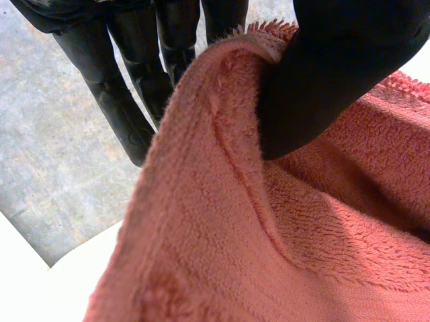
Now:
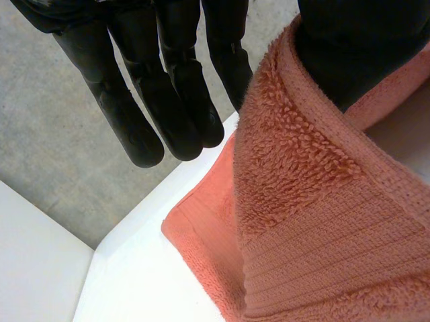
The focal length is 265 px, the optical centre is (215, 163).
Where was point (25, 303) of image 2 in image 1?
out of view
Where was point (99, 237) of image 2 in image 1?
[58, 254]
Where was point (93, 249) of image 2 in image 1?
[49, 267]
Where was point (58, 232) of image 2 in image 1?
[16, 243]
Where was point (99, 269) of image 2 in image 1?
[50, 294]
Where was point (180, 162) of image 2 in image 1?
hidden
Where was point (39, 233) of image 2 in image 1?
out of view
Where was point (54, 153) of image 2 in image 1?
[35, 160]
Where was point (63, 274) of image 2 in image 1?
[9, 293]
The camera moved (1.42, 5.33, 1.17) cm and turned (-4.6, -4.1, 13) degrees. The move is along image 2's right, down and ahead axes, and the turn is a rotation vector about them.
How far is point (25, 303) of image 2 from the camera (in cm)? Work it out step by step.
Same point in image 1: out of view, so can't triangulate
Depth by eye ≈ 38.1 cm
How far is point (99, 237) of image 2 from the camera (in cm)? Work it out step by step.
Same point in image 1: (58, 254)
Lens distortion: small
With the camera's turn undone = (58, 254) rotated by (4.6, 4.1, -13) degrees = (107, 257)
Parallax in y = 257 − 237 = 20 px
Pixels from centre = 257 − 163 = 94 px
Depth = (focal length × move down − pixels from centre × move ahead) / parallax = (265 × 5.33 − 94 × 1.17) / 20 = (1412.45 − 109.98) / 20 = 1302.47 / 20 = 65.1 cm
